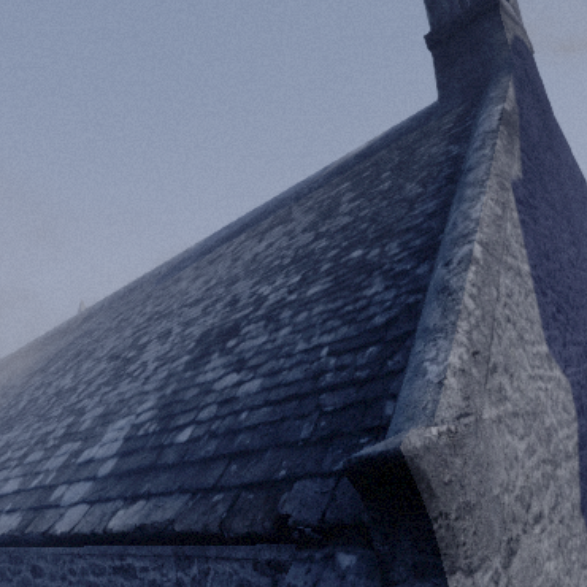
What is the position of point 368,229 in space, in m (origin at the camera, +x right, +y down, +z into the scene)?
(1.01, -0.81, 6.69)

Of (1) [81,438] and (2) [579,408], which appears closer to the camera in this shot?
(2) [579,408]

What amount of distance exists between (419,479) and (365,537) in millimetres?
751

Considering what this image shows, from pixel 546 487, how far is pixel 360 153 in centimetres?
852

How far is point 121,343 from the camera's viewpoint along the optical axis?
10.7 meters

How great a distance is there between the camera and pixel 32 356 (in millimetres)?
20493

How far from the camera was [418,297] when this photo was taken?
4.44 m

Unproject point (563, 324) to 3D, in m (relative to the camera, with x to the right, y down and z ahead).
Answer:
(3.18, 0.36, 5.62)

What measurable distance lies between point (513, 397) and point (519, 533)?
968 mm

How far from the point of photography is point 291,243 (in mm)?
8527

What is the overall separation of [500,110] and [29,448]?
8859mm

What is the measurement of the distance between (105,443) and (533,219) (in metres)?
5.94

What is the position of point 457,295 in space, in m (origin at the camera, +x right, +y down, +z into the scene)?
(1.18, 0.02, 3.54)

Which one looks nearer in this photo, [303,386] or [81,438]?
[303,386]

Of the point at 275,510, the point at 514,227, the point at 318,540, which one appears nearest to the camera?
the point at 318,540

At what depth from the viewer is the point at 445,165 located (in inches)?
266

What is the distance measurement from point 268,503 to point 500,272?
257 cm

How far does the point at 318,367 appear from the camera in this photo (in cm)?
460

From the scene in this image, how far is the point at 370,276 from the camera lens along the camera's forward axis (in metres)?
5.45

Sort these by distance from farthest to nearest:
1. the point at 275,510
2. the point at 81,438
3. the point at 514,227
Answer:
the point at 81,438, the point at 514,227, the point at 275,510

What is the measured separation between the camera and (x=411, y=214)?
20.1 feet

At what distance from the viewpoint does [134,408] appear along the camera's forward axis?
6.97m

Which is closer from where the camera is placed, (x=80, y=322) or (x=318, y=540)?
(x=318, y=540)
